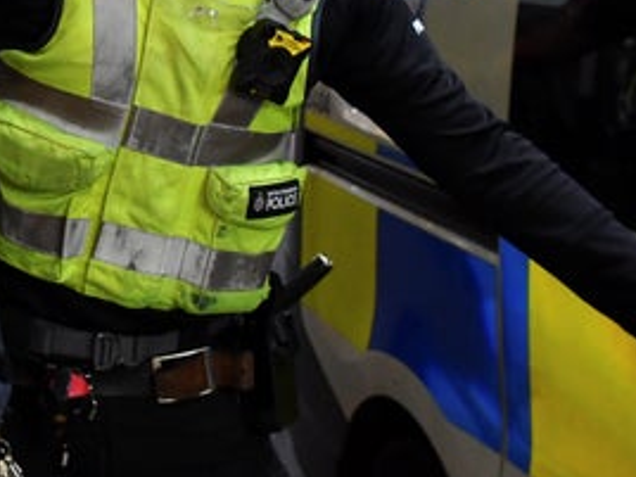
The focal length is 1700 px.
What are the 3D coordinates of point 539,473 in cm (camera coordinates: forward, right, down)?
(266, 34, 36)

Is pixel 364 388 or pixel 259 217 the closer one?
pixel 259 217

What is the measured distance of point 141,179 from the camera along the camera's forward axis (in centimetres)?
236

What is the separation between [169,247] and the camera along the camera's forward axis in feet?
7.86

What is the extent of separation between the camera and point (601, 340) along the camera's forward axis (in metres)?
2.52

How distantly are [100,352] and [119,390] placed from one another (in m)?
0.07

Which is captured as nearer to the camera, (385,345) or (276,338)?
(276,338)

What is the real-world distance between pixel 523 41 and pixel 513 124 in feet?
0.46

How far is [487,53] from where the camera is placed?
118 inches

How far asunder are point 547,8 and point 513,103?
7.2 inches

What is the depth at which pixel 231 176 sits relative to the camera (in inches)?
93.6

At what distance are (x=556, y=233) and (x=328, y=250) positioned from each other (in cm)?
120

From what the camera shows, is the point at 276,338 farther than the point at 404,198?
No

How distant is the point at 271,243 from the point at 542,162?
0.40 metres

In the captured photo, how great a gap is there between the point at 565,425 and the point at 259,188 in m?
0.60

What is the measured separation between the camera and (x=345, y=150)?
350 cm

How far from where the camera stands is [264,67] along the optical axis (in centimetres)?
235

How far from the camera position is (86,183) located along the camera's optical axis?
2351mm

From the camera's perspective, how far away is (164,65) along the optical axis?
2.34 meters

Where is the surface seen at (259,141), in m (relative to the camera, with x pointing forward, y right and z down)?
(2.43, -0.08, -0.14)

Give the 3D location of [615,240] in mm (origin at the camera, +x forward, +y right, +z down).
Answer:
(2326, 396, 2)
